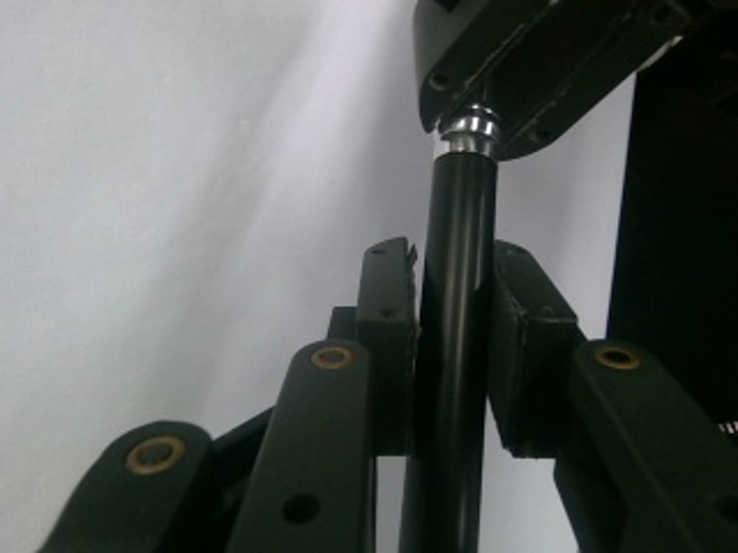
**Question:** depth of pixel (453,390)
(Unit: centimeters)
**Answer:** About 8.0 centimeters

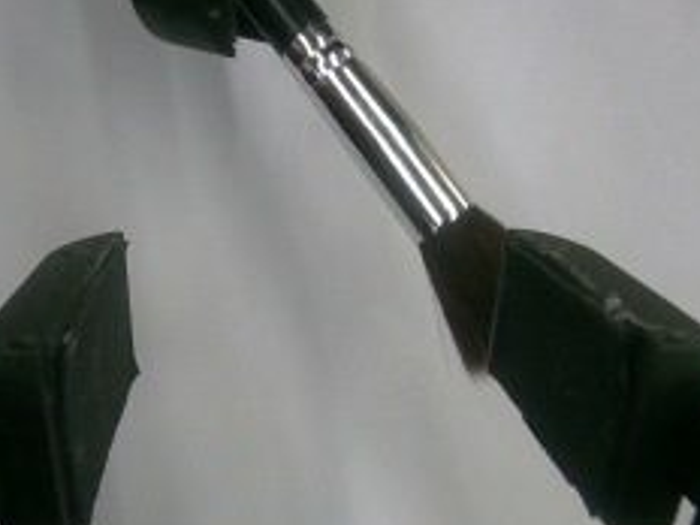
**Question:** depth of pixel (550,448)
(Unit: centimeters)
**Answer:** About 9.3 centimeters

